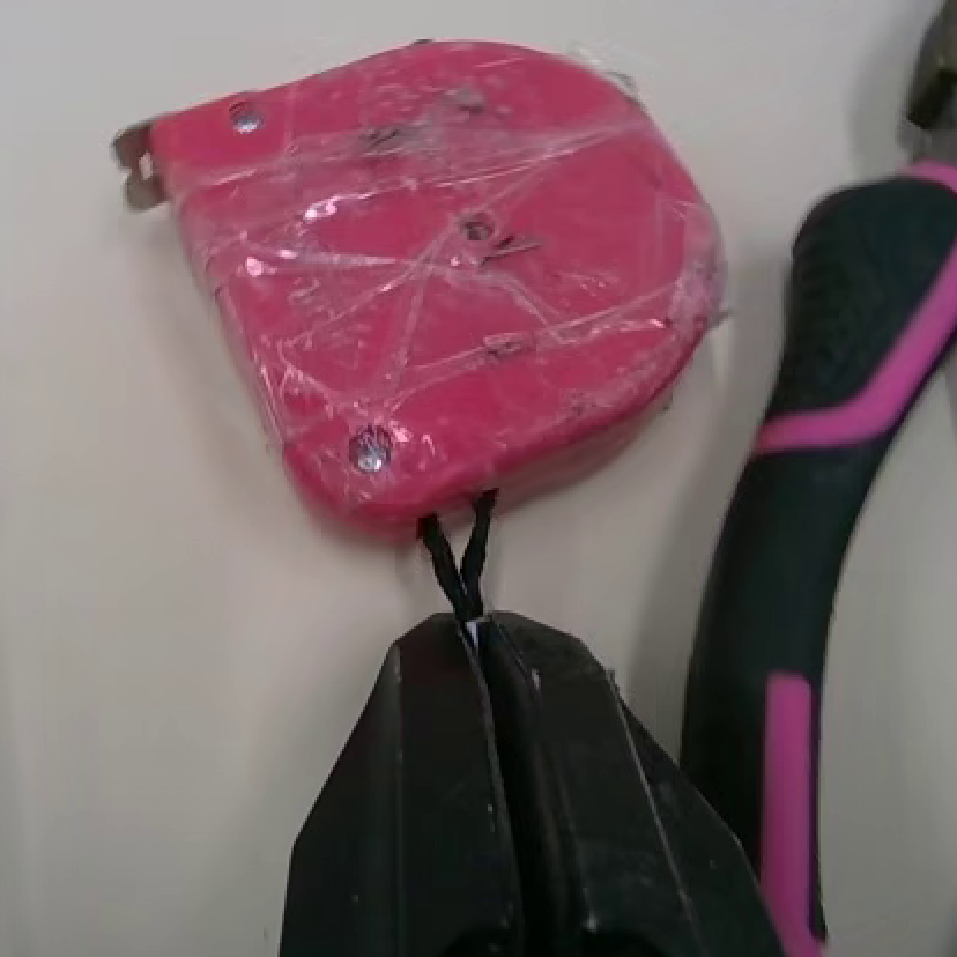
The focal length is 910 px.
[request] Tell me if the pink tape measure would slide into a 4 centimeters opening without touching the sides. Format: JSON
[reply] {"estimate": false}
